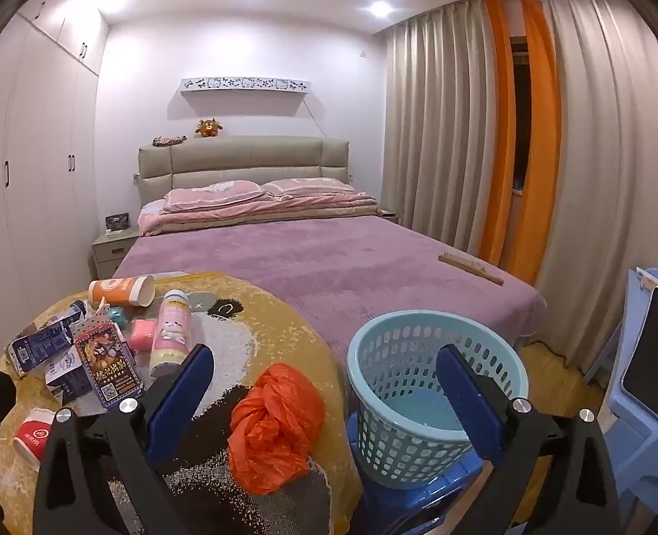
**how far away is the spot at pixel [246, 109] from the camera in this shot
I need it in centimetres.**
207.4

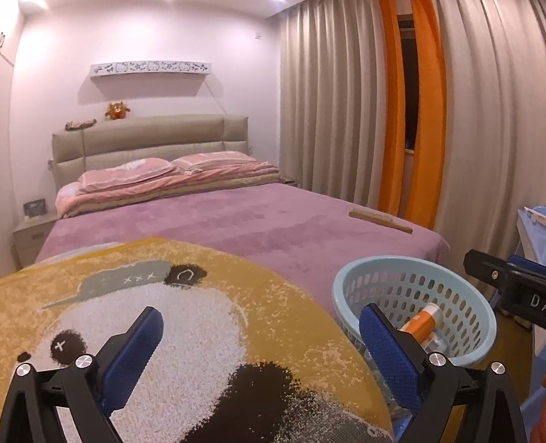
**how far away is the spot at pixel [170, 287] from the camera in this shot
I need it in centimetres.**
27.1

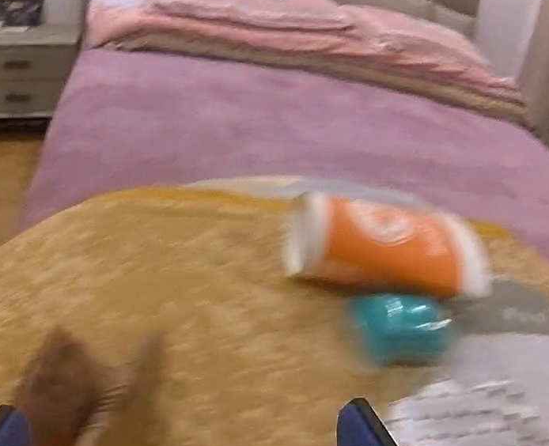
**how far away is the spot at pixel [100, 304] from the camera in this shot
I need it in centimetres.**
24.7

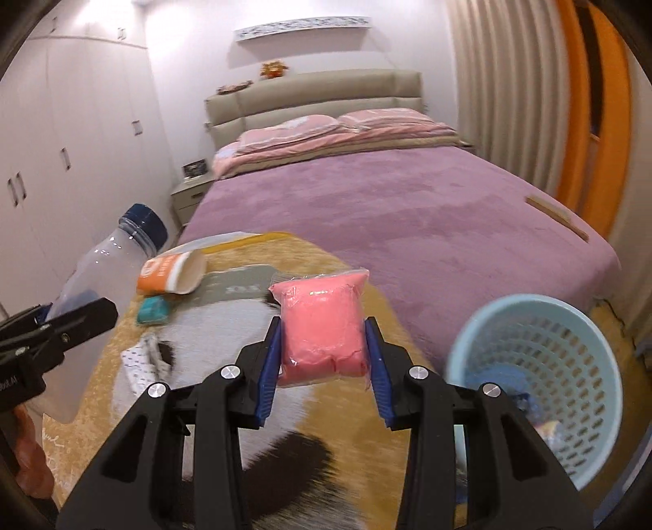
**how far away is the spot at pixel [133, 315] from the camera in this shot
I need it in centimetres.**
29.1

